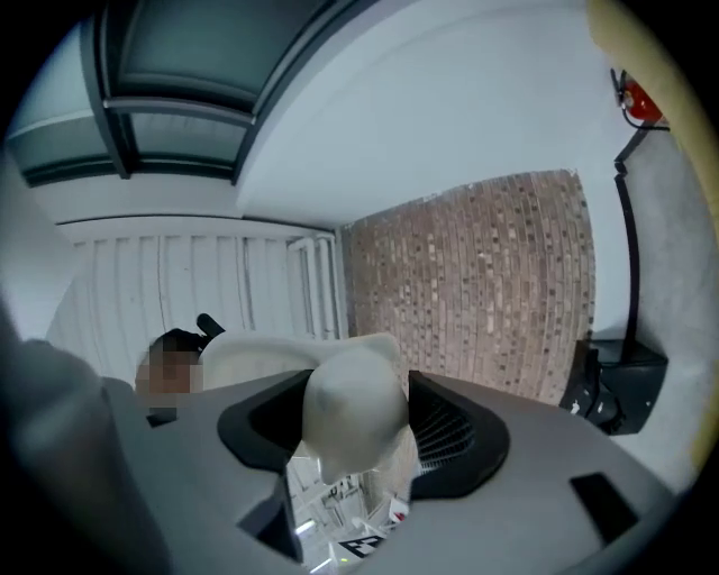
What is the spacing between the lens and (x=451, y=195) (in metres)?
1.09

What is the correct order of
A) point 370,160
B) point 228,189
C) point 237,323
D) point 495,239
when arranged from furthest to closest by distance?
point 237,323
point 228,189
point 495,239
point 370,160

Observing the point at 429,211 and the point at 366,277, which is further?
the point at 366,277

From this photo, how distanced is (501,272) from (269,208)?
1.81 m

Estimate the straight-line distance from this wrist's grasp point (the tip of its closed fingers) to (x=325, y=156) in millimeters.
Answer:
991

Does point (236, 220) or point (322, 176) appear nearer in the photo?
point (322, 176)

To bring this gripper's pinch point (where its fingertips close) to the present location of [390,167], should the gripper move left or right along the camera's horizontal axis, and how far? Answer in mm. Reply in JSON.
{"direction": "right", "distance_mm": 170}

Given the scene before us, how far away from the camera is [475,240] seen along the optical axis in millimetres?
1016

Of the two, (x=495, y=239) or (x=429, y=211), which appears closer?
(x=495, y=239)

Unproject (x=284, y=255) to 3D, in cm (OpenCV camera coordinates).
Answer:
(-87.1, -36.5, 177.8)

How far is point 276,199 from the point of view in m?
1.11

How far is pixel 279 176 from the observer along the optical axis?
850 mm

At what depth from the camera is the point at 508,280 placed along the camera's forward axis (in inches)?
35.19

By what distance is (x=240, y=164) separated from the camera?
0.92m

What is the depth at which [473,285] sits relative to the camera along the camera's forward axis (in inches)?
41.50

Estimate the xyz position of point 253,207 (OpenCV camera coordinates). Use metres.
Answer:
(-0.885, -0.655, 1.157)

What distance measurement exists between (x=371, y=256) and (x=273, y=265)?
104.3 cm

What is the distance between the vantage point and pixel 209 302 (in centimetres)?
121.5

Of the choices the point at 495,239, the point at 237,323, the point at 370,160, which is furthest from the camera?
the point at 237,323

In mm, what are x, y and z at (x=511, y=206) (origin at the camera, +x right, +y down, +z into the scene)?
(963, -532, 822)

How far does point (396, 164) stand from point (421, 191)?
1.345 feet

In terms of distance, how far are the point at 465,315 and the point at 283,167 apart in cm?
149.2

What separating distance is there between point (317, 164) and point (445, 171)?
2.532 feet

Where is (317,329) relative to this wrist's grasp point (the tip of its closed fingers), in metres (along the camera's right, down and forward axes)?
(-0.446, 0.362, 1.527)

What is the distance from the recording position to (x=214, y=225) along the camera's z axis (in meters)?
1.08

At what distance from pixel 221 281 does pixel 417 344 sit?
1854 millimetres

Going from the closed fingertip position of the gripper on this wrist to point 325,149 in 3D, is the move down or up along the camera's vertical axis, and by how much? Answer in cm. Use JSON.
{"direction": "up", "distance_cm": 73.4}
